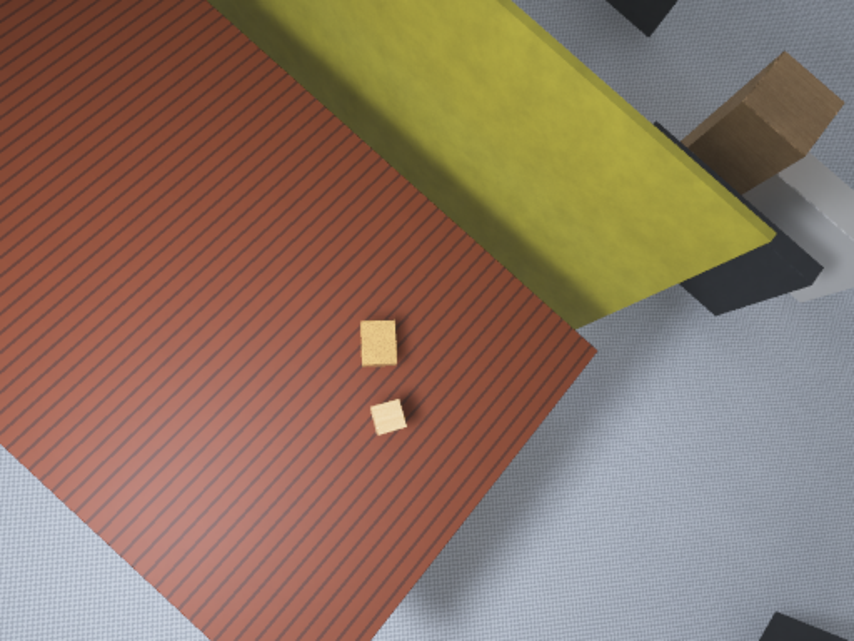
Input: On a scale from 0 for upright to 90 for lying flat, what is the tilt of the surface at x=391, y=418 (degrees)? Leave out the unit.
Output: 90
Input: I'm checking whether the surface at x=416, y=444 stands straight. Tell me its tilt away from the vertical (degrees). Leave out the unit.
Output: 90
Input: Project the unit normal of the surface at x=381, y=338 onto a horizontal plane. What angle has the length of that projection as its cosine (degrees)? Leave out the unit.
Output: 90
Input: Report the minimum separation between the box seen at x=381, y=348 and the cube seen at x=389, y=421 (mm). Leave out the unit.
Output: 74
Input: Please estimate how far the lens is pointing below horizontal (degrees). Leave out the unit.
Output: 75
